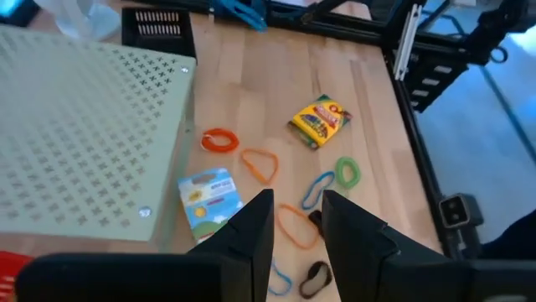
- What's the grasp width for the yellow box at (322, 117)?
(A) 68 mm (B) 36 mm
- A
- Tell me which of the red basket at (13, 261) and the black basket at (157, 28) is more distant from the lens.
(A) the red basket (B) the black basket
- B
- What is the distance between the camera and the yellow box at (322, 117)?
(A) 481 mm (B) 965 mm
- A
